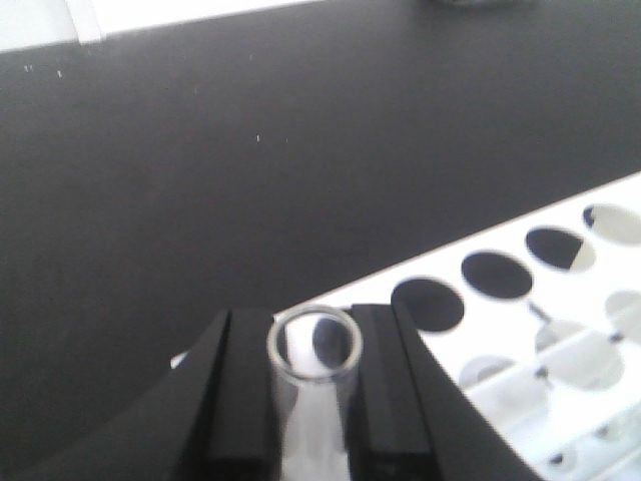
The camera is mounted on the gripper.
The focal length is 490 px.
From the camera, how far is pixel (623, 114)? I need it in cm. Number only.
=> 44.3
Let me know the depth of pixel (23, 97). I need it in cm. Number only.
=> 49.6
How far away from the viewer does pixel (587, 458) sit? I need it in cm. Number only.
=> 20.7
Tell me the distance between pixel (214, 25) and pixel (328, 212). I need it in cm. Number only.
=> 38.4
